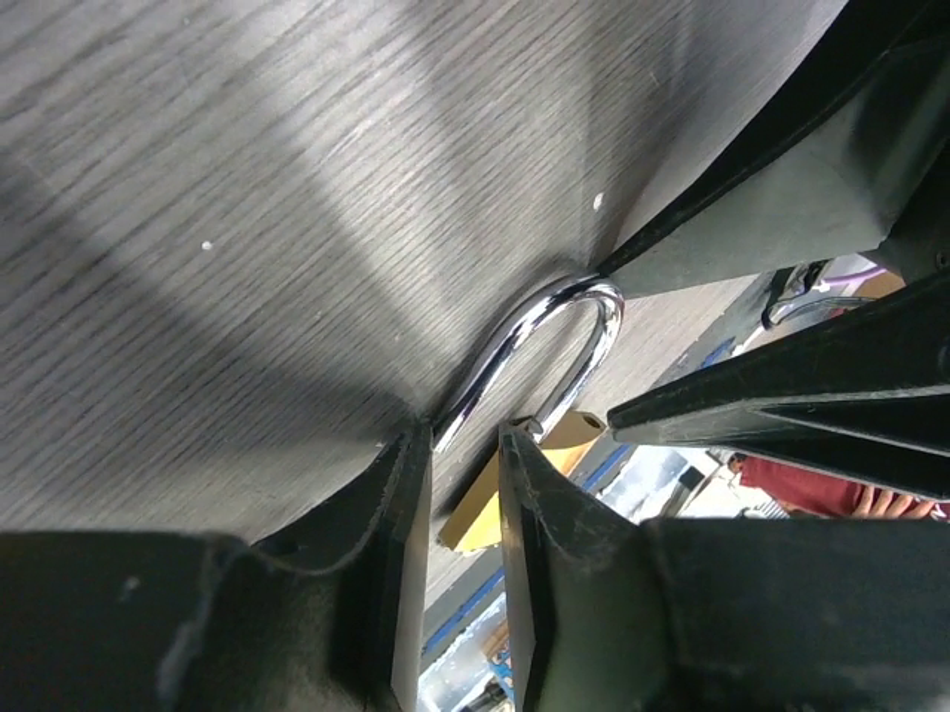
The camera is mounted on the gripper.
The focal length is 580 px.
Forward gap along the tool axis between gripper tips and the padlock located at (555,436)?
About 31 mm along the axis.

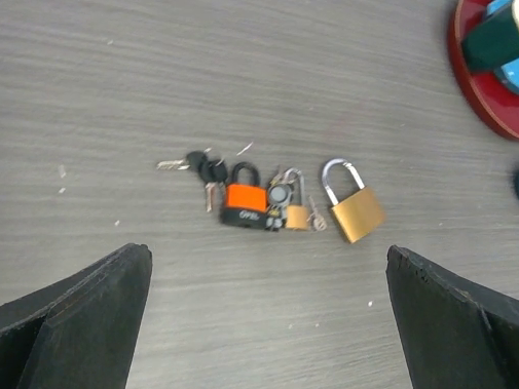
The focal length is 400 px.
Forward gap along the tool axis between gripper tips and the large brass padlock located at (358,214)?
About 223 mm along the axis.

